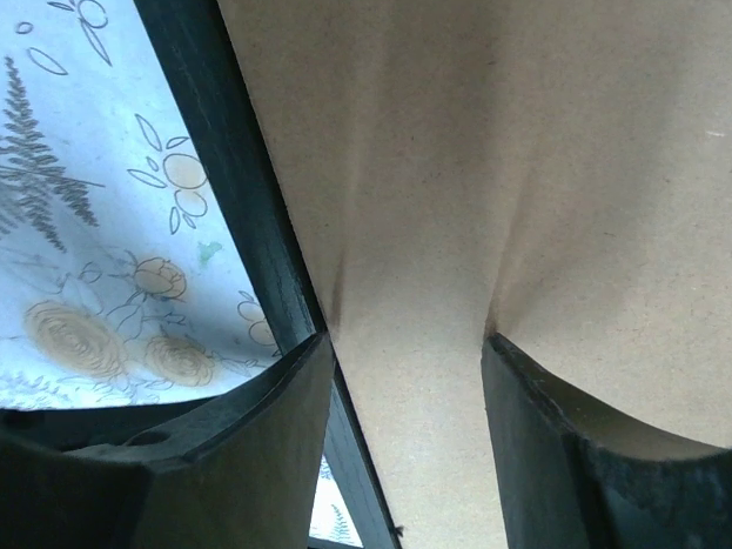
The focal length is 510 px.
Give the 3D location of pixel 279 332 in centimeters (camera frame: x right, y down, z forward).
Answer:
(-2.6, 1.7, 15.6)

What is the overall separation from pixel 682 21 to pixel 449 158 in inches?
2.07

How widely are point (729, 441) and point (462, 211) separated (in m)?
0.118

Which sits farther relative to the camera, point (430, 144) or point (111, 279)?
point (111, 279)

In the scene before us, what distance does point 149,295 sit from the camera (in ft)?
0.589

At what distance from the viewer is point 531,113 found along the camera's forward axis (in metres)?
0.108

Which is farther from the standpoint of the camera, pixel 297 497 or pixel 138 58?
pixel 138 58

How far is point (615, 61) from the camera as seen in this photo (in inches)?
3.87

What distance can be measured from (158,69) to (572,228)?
11.0 centimetres

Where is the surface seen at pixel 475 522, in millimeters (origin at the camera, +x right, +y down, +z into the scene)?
(46, 104, 207)

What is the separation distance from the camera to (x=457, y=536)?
0.214 m

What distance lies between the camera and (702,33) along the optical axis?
0.092 metres

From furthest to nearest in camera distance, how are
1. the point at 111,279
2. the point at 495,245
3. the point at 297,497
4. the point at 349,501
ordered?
1. the point at 349,501
2. the point at 111,279
3. the point at 495,245
4. the point at 297,497

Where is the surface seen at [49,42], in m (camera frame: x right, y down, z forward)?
(-0.078, -0.058, 0.133)

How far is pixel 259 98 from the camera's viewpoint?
4.68 inches

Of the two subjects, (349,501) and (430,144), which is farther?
(349,501)

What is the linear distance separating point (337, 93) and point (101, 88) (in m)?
0.067

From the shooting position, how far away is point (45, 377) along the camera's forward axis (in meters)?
0.222

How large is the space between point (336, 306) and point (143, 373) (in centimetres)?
10.1

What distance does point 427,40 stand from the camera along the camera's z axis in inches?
4.09

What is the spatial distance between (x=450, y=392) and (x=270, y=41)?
113 millimetres

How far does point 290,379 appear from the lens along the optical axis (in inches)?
4.17

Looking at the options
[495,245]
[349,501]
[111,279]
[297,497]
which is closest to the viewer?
[297,497]
